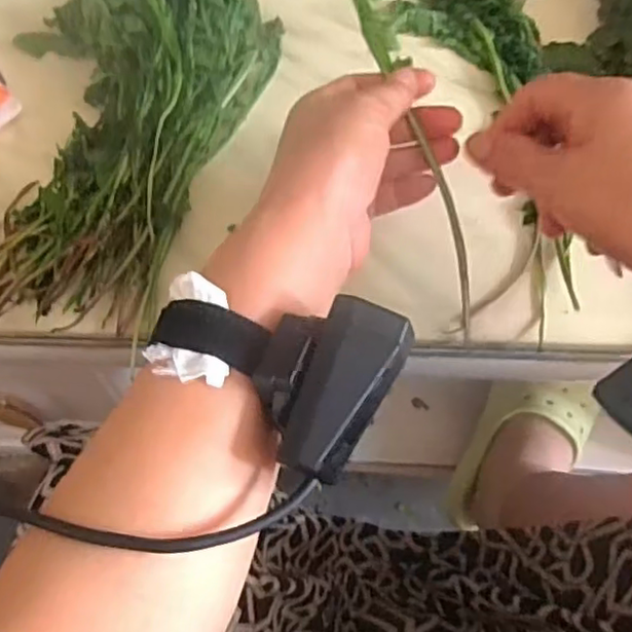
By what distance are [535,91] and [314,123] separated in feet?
0.371

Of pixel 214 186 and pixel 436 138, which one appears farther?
pixel 214 186

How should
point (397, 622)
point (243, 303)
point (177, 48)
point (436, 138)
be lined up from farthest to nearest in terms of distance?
point (397, 622) → point (177, 48) → point (436, 138) → point (243, 303)

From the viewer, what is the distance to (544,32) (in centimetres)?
50.9

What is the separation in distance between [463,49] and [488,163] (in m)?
0.173

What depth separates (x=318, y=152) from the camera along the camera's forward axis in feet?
0.981

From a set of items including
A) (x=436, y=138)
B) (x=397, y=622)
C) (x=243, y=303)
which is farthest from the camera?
(x=397, y=622)

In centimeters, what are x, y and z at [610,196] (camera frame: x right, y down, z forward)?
(12.6, -5.1, 30.7)

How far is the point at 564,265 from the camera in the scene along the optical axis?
424mm

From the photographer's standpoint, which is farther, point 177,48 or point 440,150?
point 177,48

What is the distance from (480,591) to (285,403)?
24.1 cm

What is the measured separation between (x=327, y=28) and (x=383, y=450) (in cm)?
45.0

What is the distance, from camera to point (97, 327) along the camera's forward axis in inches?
15.93

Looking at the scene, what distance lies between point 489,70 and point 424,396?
15.13 inches

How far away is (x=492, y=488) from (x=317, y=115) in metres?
0.471

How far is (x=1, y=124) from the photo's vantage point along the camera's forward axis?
1.529 feet

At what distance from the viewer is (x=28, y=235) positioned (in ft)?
1.349

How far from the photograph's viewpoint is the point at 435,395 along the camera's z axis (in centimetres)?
76.6

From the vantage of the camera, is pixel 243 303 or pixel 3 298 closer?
pixel 243 303

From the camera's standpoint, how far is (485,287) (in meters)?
0.420

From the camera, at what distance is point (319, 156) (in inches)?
11.73

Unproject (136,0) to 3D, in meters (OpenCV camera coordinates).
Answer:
(-0.122, -0.210, 0.453)

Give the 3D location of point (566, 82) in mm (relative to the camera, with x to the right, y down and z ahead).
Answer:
(116, -109, 335)
